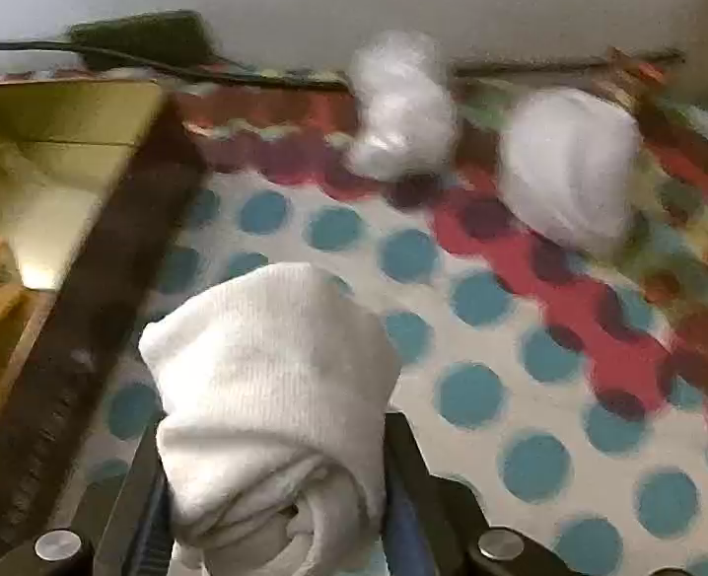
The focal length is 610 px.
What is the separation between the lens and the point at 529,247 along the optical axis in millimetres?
233

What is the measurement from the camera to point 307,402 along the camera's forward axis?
3.97 inches

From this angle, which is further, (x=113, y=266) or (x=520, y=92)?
(x=520, y=92)

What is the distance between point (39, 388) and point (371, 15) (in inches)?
9.13

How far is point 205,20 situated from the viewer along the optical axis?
0.31 metres

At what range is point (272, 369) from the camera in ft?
0.34

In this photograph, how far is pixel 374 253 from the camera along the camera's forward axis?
0.24 metres

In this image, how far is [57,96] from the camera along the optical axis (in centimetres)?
26.3

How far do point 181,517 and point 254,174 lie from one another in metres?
0.20

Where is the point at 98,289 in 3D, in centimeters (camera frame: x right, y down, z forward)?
(-9.5, 0.1, 21.2)

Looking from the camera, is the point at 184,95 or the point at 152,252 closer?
the point at 152,252

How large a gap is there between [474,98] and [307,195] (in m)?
0.10

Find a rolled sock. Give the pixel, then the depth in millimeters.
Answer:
[277, 405], 100 millimeters

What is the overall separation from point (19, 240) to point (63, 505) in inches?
5.56

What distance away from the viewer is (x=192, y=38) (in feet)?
1.06

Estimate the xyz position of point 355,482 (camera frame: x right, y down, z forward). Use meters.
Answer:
(0.001, 0.032, 0.097)

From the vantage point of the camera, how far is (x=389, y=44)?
0.824 ft

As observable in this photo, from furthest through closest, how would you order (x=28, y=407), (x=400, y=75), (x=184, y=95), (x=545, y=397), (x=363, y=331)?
(x=184, y=95) > (x=400, y=75) > (x=545, y=397) > (x=28, y=407) > (x=363, y=331)

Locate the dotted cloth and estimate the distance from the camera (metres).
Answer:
[573, 465], 0.188 metres
